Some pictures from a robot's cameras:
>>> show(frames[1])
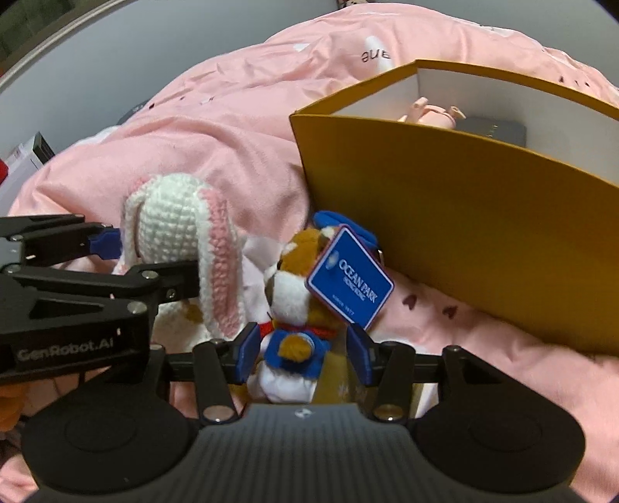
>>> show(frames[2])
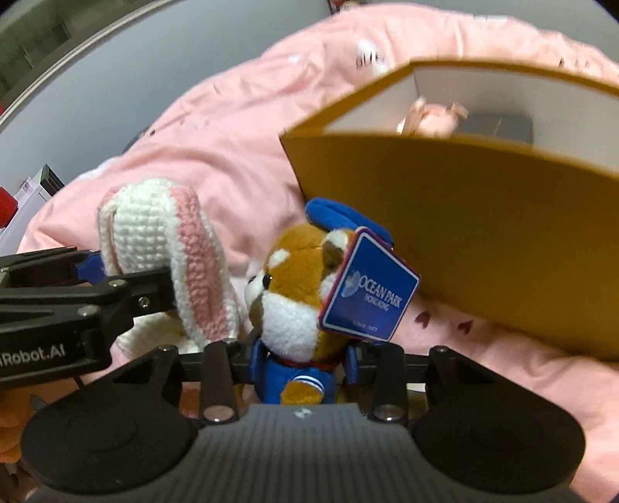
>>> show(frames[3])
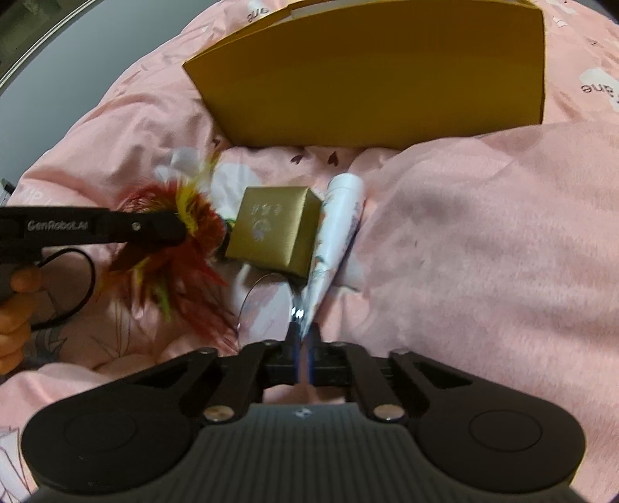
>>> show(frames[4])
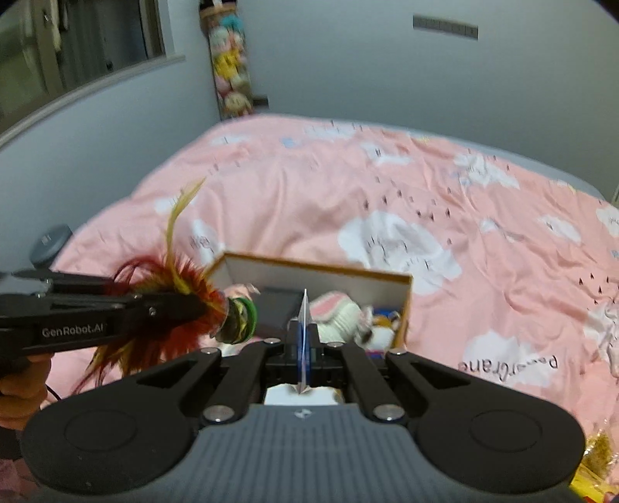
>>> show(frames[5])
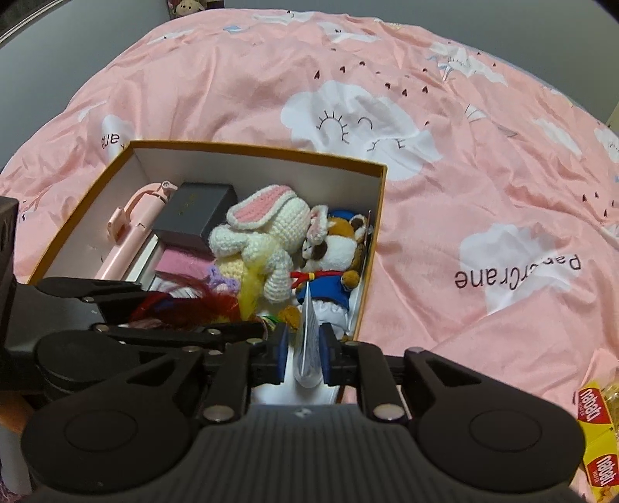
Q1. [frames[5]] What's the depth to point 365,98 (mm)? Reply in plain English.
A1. 360mm.

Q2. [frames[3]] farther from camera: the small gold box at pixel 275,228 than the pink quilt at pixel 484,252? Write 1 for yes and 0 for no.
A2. 1

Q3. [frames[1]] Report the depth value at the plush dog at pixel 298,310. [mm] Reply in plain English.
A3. I'd say 154mm.

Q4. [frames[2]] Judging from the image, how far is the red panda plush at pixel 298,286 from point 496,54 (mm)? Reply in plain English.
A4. Estimated: 460mm.

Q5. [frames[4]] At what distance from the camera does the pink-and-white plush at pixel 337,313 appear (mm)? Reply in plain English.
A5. About 374mm from the camera.

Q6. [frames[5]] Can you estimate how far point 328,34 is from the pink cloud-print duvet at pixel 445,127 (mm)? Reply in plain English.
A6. I get 346mm.

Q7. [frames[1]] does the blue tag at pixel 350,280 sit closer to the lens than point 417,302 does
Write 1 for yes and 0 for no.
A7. 1

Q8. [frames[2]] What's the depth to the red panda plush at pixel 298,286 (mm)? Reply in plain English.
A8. About 98mm from the camera.

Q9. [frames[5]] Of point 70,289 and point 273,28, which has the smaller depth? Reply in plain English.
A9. Should be point 70,289.

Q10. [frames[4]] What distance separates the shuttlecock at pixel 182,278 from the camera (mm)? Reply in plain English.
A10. Close to 179mm.

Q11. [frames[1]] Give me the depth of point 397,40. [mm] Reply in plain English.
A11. 347mm, roughly.

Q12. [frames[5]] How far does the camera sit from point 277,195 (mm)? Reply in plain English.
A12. Roughly 265mm.

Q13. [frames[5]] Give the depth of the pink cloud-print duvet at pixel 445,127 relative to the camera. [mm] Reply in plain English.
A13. 372mm, roughly.

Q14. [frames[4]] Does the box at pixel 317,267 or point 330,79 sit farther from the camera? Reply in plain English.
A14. My answer is point 330,79.

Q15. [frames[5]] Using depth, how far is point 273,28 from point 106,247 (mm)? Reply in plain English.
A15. They're about 643mm apart.

